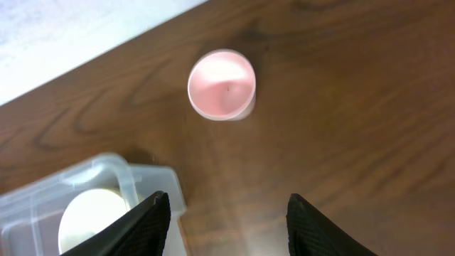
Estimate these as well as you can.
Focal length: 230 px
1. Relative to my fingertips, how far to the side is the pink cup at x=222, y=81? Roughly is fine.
7 millimeters left
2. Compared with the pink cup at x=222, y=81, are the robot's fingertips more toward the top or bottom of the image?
bottom
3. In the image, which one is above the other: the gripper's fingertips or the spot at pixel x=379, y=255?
the gripper's fingertips
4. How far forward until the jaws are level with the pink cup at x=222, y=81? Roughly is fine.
264 millimeters
